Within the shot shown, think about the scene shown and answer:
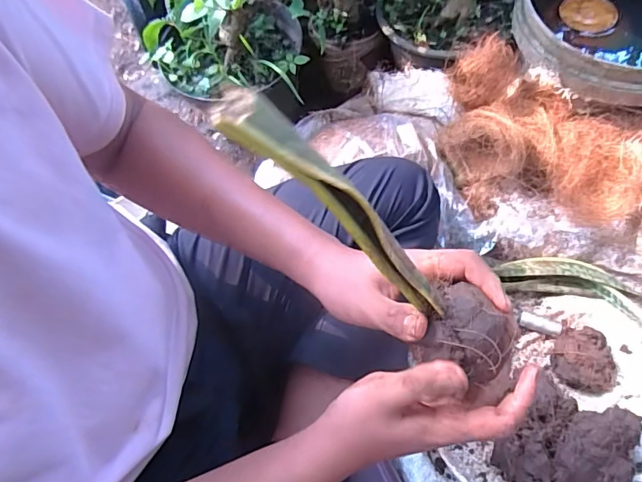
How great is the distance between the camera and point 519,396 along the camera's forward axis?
0.929ft

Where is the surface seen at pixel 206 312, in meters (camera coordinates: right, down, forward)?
(-0.113, 0.072, 0.491)

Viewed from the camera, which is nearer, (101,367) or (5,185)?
(5,185)

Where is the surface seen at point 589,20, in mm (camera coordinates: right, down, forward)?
(421, -344, 718)

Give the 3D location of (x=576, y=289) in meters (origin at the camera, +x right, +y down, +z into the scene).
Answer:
(0.345, 0.066, 0.615)

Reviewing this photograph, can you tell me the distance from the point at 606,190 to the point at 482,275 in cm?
41.2

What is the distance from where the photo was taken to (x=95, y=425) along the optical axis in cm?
35.5

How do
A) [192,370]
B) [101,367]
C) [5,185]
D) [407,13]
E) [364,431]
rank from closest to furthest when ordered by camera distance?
[5,185] < [364,431] < [101,367] < [192,370] < [407,13]

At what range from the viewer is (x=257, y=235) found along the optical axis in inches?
15.20

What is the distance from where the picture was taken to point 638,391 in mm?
543

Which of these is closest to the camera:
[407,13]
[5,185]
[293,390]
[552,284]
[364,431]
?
[5,185]

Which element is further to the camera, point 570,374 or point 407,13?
point 407,13

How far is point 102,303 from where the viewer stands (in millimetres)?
337

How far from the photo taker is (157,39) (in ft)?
2.599

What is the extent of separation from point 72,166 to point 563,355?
55.2 cm

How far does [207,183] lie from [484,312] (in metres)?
0.241

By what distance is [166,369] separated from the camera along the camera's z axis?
405mm

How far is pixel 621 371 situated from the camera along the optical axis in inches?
22.05

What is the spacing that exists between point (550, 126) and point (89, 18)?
565 millimetres

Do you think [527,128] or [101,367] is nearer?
[101,367]

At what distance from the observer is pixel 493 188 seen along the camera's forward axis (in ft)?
2.175

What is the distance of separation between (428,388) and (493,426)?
0.163 feet

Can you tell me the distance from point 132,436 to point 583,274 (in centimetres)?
54.8
